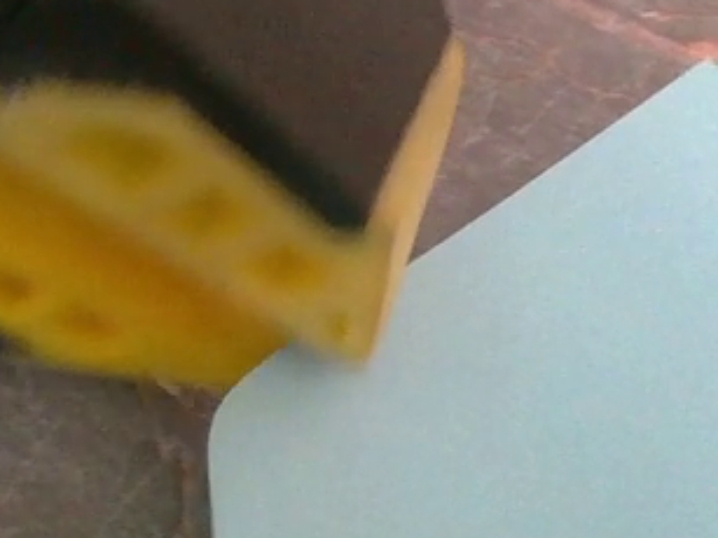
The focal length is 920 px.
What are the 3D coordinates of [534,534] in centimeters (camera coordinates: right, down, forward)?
(2.9, 4.4, 15.2)

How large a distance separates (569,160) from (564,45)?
1.77 inches

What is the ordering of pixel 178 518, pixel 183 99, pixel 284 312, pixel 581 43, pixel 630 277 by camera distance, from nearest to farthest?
pixel 183 99, pixel 284 312, pixel 178 518, pixel 630 277, pixel 581 43

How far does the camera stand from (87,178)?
0.087 metres

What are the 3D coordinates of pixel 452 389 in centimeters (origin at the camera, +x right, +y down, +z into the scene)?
(1.6, 2.1, 16.2)

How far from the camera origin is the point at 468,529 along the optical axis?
5.81 inches

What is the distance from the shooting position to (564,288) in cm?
18.7

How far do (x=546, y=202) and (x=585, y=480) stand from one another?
0.209 feet

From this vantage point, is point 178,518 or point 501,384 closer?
point 178,518

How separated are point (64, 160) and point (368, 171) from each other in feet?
0.095

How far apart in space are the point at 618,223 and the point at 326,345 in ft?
0.350

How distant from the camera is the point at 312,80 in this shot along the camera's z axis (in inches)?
3.32

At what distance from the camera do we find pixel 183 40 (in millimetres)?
72

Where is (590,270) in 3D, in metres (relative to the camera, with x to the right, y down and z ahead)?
(0.046, 0.001, 0.193)

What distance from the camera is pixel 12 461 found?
13.6 cm

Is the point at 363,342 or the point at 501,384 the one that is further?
the point at 501,384

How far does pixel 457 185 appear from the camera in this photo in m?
0.203

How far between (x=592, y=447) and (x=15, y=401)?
100 millimetres

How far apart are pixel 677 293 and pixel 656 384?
0.025m

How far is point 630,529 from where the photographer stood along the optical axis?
16.0 centimetres

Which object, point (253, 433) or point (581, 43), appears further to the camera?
point (581, 43)

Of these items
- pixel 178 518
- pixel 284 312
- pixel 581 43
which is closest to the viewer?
pixel 284 312

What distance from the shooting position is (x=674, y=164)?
0.728 ft
